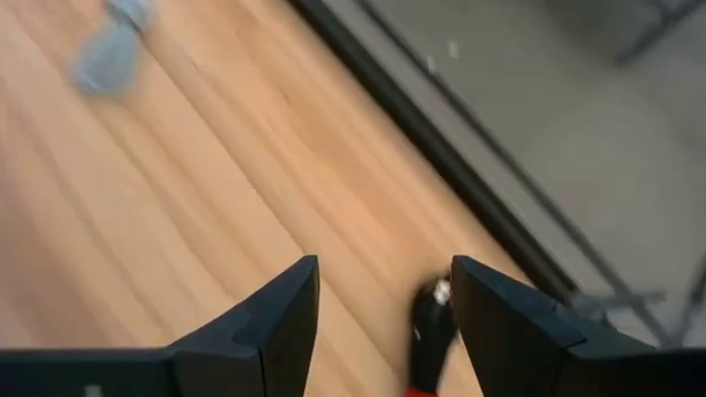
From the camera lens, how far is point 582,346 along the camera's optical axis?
5.8 cm

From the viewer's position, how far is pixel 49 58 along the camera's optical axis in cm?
25.7

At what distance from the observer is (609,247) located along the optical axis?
140.2cm

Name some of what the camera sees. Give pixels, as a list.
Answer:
- black-and-red cable [425, 340]

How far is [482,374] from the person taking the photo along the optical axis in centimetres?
8.7

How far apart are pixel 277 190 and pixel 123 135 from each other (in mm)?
107

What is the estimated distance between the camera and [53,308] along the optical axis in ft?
0.651

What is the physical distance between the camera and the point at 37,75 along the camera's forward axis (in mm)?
250

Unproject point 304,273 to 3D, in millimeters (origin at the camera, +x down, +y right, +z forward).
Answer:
(18, -12, 91)

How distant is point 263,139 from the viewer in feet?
0.920

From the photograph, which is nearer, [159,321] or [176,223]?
[159,321]

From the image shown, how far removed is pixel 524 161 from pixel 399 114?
130.9 centimetres

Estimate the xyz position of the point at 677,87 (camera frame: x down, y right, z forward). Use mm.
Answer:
(-593, 1733, 1987)

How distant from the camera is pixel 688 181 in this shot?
5.595ft

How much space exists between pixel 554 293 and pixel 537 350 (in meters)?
0.259

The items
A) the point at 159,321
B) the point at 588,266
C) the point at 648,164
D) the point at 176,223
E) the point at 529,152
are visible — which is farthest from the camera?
the point at 648,164

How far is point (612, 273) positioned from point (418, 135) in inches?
54.74

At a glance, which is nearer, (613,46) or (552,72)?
(552,72)
